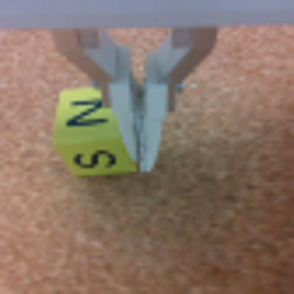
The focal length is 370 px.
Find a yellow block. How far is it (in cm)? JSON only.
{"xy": [85, 134], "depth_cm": 21.8}
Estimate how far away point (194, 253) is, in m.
0.17
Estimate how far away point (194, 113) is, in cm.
21.3
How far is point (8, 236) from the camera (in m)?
0.19
